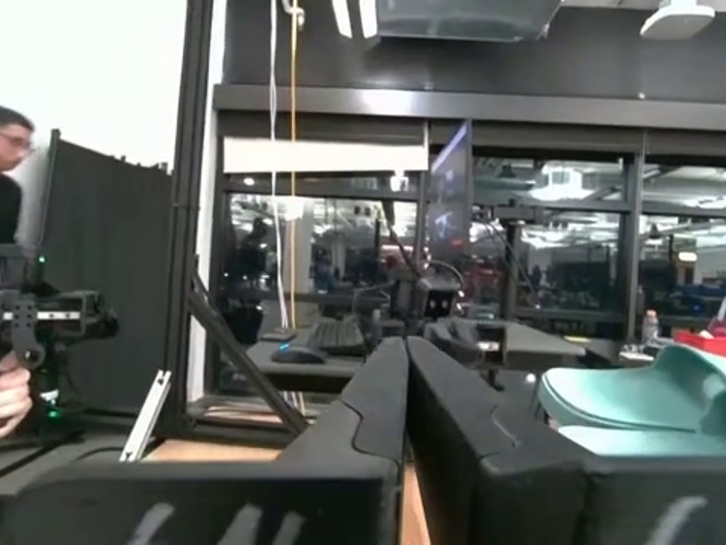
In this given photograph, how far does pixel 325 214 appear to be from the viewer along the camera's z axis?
3754 millimetres

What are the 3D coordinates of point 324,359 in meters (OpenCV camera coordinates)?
(-0.090, 0.203, 1.138)

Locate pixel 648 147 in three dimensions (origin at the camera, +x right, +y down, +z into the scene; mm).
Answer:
(2113, -925, 3604)

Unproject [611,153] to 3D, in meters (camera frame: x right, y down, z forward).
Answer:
(1.925, -0.919, 3.768)

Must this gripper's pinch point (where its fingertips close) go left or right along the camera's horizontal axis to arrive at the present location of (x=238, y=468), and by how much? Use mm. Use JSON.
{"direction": "left", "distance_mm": 19}

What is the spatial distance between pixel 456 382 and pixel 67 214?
3.21m

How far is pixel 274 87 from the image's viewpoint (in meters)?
3.63

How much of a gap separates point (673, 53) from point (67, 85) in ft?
13.18

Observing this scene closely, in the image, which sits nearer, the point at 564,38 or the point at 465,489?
the point at 465,489

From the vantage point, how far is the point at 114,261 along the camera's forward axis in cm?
293.3

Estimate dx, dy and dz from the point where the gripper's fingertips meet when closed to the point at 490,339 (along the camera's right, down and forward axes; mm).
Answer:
(149, 65, 500)

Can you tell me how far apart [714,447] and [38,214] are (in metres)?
3.19

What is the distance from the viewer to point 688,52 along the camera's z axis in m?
3.38

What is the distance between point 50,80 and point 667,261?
4.53 meters

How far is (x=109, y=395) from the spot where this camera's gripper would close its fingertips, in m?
0.89

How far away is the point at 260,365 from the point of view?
3.568 feet

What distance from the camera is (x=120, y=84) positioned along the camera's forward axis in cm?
318.1

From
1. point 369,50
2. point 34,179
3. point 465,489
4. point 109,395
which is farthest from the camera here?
point 369,50

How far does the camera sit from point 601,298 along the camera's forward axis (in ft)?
12.66

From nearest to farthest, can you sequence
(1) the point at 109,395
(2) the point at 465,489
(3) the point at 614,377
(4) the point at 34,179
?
(2) the point at 465,489 < (3) the point at 614,377 < (1) the point at 109,395 < (4) the point at 34,179

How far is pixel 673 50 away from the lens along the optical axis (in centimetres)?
338.8

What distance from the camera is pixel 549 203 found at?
3.90 m

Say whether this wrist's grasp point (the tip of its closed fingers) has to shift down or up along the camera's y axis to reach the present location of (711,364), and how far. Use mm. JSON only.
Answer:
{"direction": "down", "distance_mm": 63}

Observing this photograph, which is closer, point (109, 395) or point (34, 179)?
point (109, 395)

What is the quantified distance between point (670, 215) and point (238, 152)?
11.293 feet

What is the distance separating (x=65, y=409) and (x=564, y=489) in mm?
956

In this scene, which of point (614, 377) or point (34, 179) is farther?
point (34, 179)
